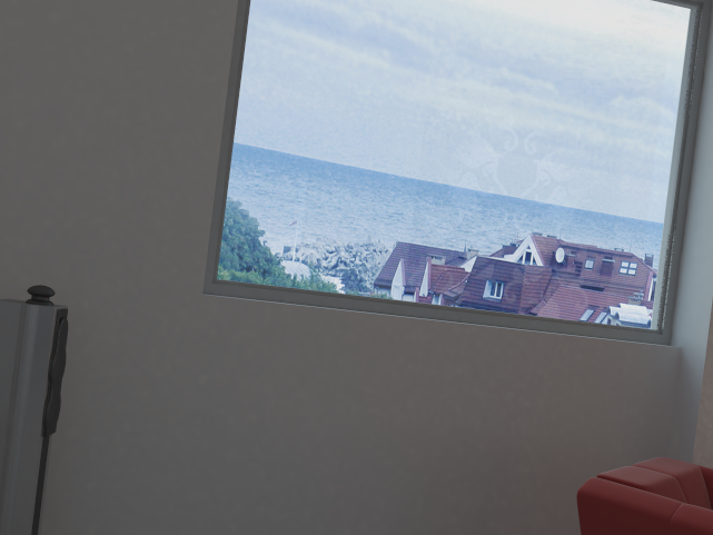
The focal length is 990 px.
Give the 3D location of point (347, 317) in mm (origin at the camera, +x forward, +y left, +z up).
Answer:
(4443, 40, -226)

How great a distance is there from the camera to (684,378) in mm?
4867

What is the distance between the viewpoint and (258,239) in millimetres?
4456

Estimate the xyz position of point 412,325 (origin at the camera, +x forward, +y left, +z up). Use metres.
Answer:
(4.53, -0.26, -0.27)

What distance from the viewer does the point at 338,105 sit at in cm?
454

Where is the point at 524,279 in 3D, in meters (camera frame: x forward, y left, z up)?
(4.82, -0.82, -0.06)

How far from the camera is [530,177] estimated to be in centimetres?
481

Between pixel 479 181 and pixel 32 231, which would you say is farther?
pixel 479 181

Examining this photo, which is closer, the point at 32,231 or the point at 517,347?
the point at 32,231

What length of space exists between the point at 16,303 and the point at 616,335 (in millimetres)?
2872

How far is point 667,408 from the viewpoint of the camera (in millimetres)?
4910

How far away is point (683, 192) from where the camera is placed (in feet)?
16.5

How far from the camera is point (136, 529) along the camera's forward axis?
422cm

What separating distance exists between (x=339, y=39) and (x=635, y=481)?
232 centimetres

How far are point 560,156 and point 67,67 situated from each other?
234 centimetres

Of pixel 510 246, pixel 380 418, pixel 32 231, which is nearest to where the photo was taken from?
pixel 32 231

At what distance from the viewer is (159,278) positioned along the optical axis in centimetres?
421

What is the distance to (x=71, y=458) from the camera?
13.6 feet

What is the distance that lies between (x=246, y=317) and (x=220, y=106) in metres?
0.92

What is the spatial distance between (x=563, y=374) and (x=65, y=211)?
242cm

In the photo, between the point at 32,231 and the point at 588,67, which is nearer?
the point at 32,231

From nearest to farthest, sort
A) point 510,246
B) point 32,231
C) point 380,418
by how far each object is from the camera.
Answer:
point 32,231, point 380,418, point 510,246

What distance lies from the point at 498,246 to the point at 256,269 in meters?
1.19
